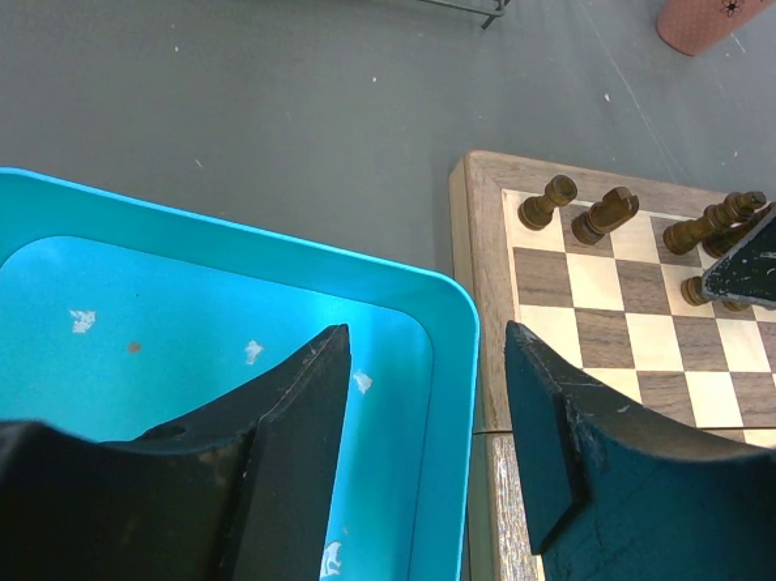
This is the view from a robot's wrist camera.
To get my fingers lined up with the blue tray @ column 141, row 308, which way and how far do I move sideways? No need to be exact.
Left 119 millimeters
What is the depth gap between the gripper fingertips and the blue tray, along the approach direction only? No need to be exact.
42 millimeters
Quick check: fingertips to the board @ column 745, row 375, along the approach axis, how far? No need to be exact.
53 millimeters
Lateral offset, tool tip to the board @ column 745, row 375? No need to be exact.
Right 173 millimeters
